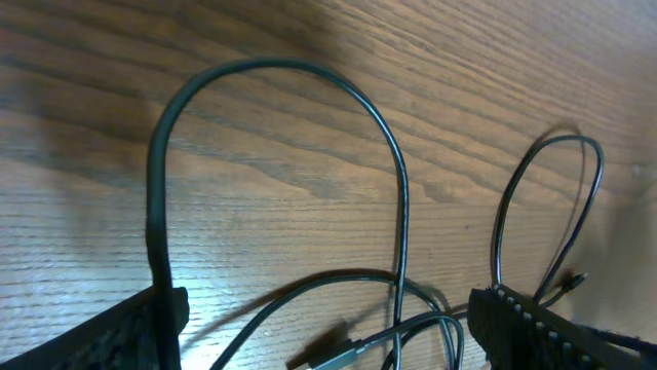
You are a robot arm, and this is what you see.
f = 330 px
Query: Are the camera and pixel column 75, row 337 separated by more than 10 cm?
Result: No.
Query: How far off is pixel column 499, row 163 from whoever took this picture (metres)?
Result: 0.247 m.
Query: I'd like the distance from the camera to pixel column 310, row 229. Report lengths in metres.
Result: 0.177 m.
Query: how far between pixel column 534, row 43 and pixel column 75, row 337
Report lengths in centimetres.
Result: 30.3 cm.
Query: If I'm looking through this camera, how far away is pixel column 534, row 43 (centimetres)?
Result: 24.6 cm.
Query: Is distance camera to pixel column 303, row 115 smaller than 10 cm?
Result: No.
